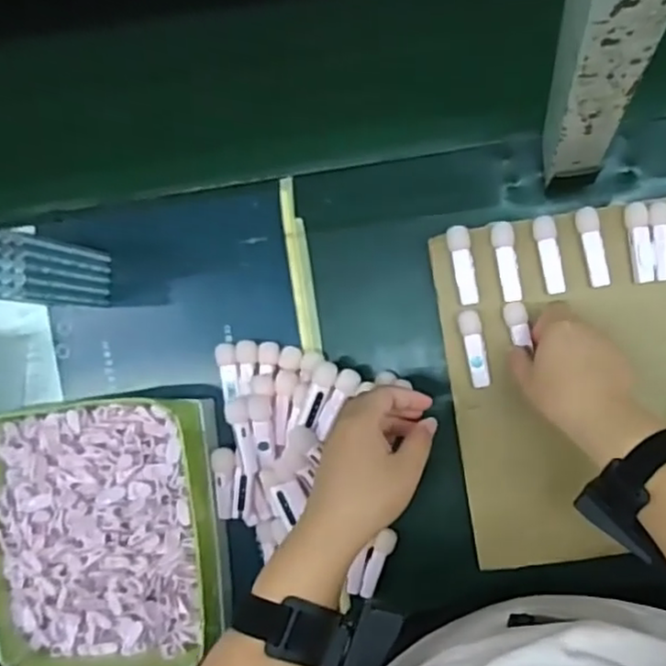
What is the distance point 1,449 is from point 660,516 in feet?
1.789

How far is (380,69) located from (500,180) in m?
0.143

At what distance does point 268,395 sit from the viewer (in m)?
0.586

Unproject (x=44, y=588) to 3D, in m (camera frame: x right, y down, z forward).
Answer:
(-0.240, 0.221, 0.609)

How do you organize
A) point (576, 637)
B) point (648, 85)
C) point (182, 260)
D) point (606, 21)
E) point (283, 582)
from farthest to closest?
point (182, 260) > point (648, 85) > point (283, 582) > point (576, 637) > point (606, 21)

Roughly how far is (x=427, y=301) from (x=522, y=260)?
0.335 ft

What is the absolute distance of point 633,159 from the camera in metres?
0.537

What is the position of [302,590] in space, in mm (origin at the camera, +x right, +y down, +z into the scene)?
(-17, 158, 403)

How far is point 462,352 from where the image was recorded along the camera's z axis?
550 mm

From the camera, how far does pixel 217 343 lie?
24.90 inches

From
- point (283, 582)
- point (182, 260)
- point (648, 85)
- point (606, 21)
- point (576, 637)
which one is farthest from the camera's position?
point (182, 260)

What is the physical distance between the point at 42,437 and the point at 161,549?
14.1 centimetres

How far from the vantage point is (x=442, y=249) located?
551mm

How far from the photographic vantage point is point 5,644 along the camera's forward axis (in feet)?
2.075

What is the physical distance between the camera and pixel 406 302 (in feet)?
1.982

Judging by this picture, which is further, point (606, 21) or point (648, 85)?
point (648, 85)

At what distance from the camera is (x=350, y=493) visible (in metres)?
0.429

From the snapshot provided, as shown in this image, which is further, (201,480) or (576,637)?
(201,480)

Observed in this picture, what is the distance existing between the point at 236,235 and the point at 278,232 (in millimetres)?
38

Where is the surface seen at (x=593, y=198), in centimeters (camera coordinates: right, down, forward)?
(22.3, -11.5, 53.9)

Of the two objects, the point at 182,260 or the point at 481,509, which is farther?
the point at 182,260

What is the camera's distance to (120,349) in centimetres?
66.0

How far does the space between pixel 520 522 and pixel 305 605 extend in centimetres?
21.9
